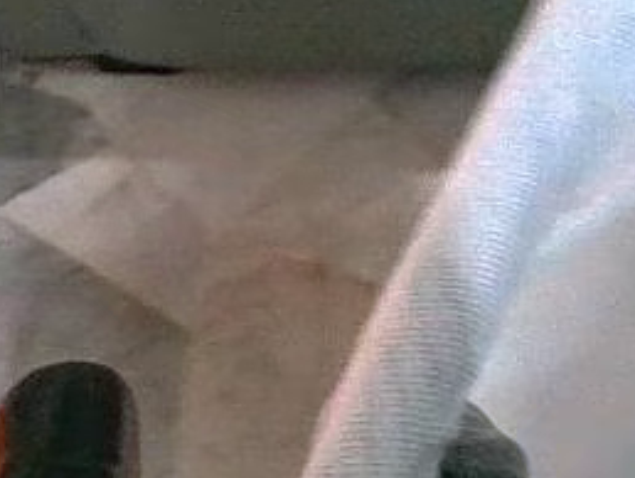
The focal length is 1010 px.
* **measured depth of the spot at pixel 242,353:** 96.5 cm
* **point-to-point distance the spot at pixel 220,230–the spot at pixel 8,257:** 25.0 cm
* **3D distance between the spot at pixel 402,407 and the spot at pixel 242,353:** 90.1 cm
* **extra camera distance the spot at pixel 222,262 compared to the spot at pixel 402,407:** 96.1 cm
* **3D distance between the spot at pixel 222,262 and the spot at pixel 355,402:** 96.5 cm
